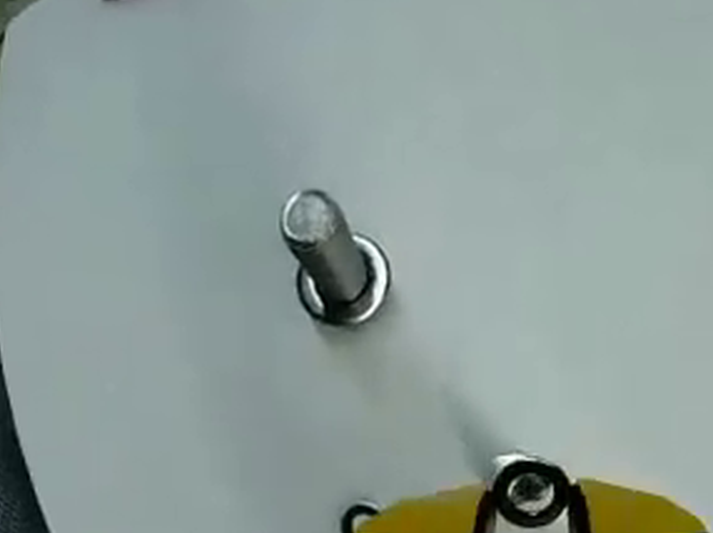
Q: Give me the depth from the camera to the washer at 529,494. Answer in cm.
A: 11.3 cm
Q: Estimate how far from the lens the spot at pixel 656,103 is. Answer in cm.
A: 21.7 cm
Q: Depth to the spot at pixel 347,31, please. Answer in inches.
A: 10.5 in
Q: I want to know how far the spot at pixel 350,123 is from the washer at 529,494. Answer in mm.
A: 182 mm
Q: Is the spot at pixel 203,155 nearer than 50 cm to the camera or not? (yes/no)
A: yes
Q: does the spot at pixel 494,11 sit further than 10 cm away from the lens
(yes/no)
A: yes
